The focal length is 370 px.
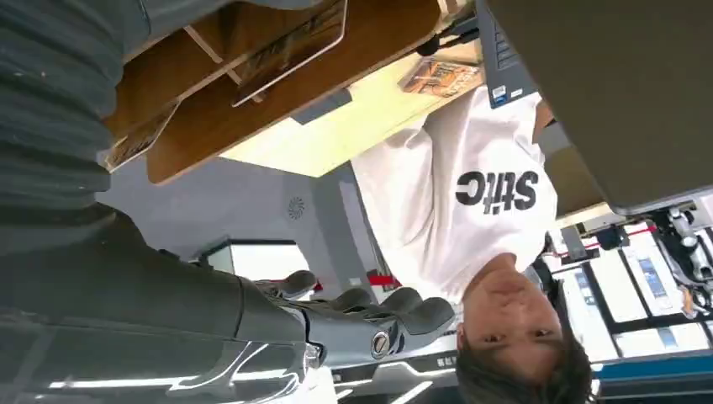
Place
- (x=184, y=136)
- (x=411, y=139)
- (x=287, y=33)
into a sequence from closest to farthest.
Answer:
1. (x=287, y=33)
2. (x=184, y=136)
3. (x=411, y=139)

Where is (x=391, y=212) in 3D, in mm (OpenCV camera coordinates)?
(57, 13, 597)

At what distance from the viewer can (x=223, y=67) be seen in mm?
167

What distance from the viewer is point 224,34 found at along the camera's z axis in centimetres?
17.1

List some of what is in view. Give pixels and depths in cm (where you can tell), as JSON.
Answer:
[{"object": "box", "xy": [252, 76], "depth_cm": 15.4}, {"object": "card", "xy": [441, 76]}]

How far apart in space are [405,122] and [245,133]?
35.7cm

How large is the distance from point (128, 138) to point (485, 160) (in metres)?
0.55

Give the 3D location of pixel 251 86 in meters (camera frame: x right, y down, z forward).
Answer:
(-0.043, -0.048, 0.147)

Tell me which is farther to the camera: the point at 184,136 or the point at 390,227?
the point at 390,227

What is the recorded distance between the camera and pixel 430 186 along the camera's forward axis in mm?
597

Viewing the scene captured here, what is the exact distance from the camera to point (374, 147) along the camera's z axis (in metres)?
0.57

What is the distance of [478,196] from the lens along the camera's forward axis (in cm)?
62.2

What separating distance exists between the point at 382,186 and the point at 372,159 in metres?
0.05

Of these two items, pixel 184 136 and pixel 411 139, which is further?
pixel 411 139

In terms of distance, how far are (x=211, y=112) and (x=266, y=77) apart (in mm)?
82

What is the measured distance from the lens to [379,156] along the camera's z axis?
1.895ft

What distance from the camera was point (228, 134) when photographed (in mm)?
201

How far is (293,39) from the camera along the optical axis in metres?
0.15
